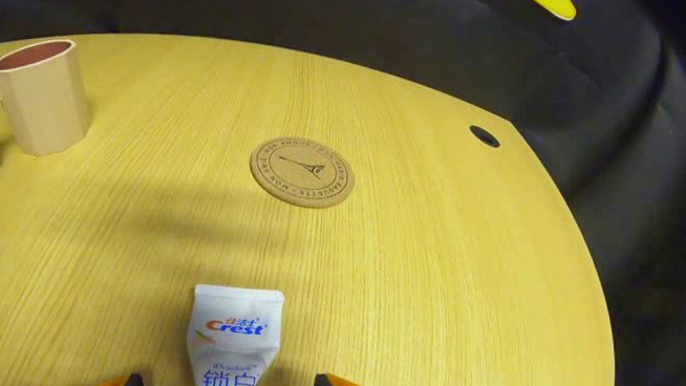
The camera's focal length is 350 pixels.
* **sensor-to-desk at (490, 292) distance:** 26.4 centimeters
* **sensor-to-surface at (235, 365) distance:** 13.2 centimeters
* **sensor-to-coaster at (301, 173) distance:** 28.4 centimeters
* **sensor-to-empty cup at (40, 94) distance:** 17.0 centimeters
